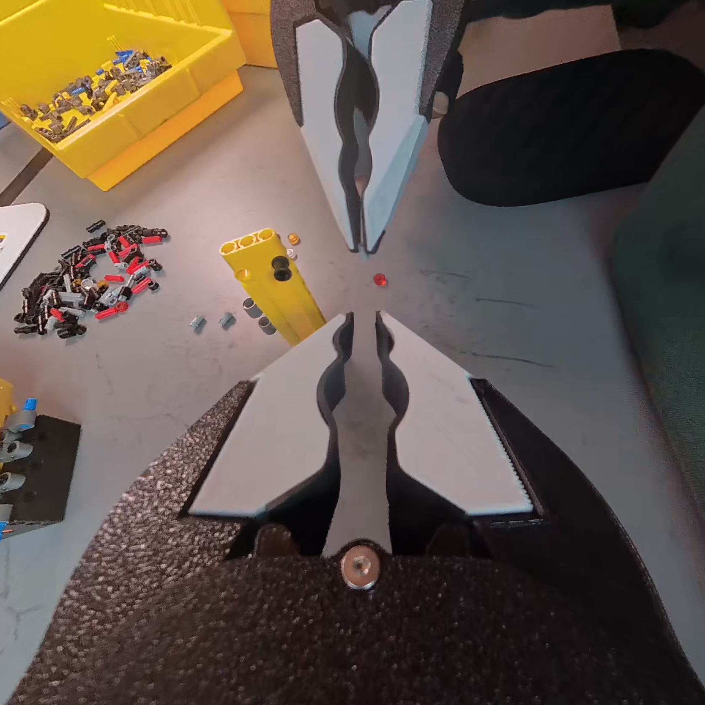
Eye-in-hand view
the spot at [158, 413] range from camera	0.22 m
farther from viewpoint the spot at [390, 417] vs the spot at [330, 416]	the spot at [390, 417]
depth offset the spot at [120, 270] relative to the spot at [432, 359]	0.19 m
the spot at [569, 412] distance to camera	0.16 m
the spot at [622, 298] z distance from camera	0.18 m
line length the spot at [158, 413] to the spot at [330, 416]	0.17 m
